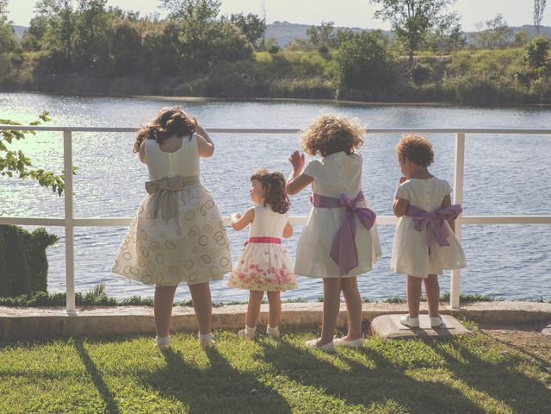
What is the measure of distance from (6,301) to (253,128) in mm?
1727

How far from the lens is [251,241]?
13.0 feet

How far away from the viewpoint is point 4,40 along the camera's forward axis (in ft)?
188

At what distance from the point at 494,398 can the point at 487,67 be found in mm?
46545

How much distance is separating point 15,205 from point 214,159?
5999mm

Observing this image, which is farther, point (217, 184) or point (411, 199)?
point (217, 184)

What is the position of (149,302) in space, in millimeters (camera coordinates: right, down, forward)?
(-716, 540, 4594)

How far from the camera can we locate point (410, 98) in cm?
4888

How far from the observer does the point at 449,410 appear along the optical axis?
3.06 metres

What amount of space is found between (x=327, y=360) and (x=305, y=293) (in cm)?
411

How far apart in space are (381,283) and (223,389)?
19.8ft

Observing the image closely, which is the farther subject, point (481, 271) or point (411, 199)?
point (481, 271)

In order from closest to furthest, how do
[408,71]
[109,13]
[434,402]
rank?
[434,402], [408,71], [109,13]

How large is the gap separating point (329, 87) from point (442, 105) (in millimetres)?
8130

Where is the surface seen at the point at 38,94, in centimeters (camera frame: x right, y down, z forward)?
(-1567, -742, 5347)

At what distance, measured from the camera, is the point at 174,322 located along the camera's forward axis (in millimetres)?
4156

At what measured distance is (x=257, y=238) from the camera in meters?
3.96

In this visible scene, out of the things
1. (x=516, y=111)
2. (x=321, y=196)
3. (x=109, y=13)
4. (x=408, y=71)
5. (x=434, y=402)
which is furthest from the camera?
(x=109, y=13)

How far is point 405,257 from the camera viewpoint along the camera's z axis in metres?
3.97

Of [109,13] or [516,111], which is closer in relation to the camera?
[516,111]

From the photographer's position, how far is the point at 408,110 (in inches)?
1647

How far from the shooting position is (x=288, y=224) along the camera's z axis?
409 cm

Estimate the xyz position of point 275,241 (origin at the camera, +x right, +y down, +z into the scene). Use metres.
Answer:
(0.00, 0.17, 3.98)
